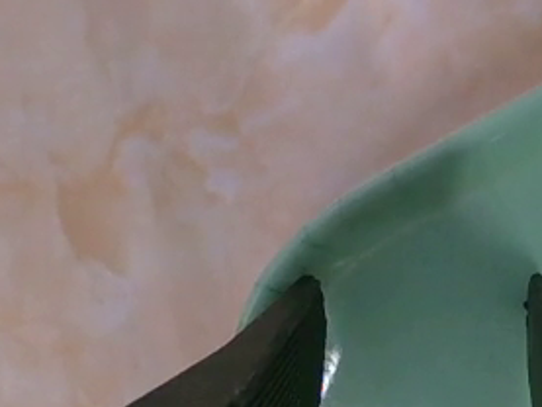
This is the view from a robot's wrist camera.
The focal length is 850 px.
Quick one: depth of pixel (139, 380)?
0.178 m.
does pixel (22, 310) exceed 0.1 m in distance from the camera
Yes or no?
Yes.
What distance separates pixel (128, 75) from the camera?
0.167 m.
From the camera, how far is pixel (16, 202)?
0.179 m.
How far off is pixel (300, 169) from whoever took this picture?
0.159 m.
